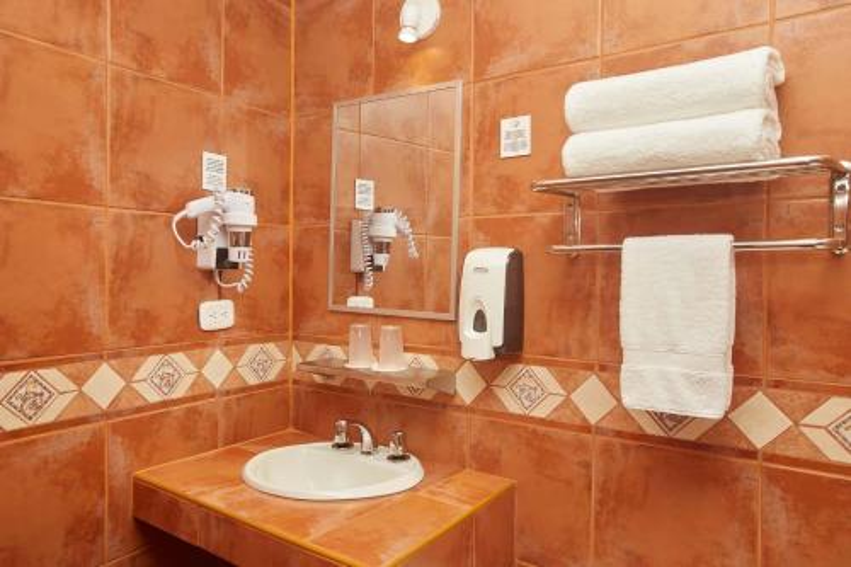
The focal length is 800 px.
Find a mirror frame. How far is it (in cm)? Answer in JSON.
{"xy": [455, 203], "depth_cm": 181.4}
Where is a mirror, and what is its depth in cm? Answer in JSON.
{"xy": [397, 203], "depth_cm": 191.7}
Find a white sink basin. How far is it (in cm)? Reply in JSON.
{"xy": [329, 472], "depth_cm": 188.5}
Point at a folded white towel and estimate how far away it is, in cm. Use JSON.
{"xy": [678, 92], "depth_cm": 140.6}
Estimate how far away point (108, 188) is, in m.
1.719
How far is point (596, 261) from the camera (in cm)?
163.0
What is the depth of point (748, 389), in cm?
148.3
